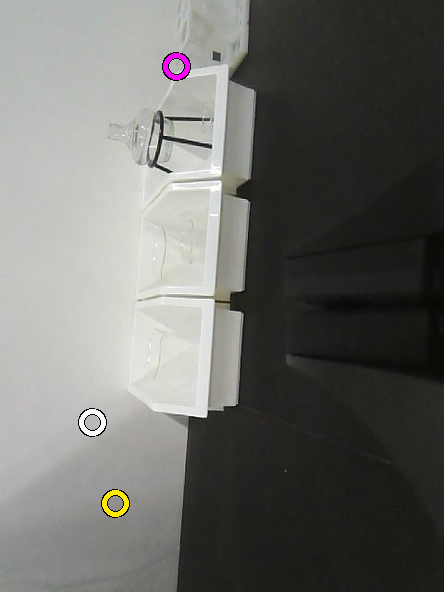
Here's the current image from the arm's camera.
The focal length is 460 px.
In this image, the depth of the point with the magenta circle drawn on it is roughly 82.5 cm.
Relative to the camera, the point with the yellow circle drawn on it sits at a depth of 75.1 cm.
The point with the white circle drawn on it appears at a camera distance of 74.2 cm.
